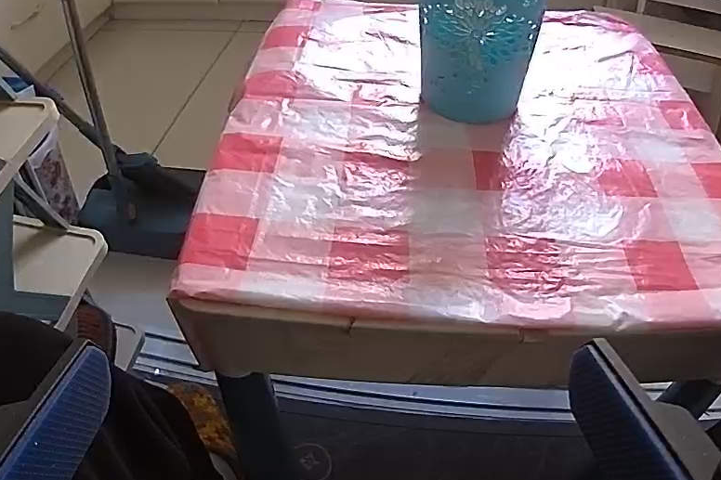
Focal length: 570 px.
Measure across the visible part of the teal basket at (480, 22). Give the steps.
Physical size ~ 10.8 cm
Edges: (419, 20), (534, 44)
Size in pixels = sqrt((534 - 419)**2 + (44 - 20)**2) = 117 px
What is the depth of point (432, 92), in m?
0.55
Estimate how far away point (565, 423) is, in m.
0.73
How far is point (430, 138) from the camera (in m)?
0.53
